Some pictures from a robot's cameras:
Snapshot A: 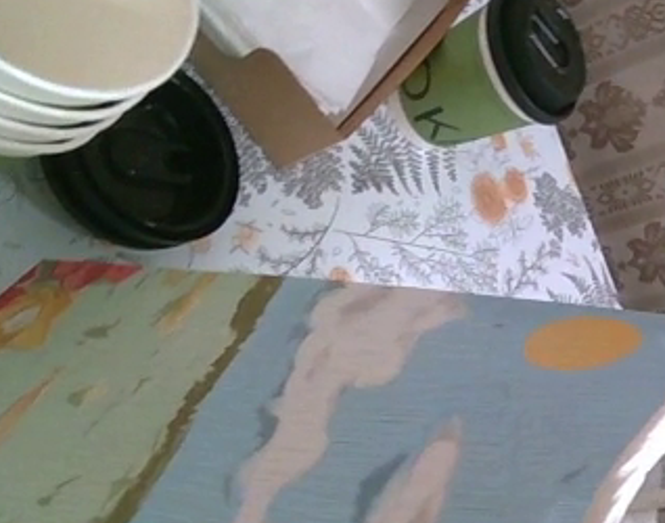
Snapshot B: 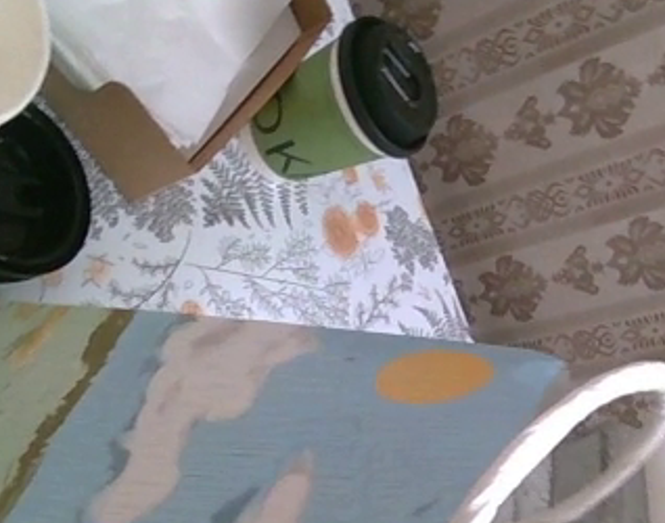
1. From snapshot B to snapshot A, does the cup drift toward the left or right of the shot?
right
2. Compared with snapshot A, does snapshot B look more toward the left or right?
right
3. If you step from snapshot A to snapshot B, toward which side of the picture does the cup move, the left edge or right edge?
left edge
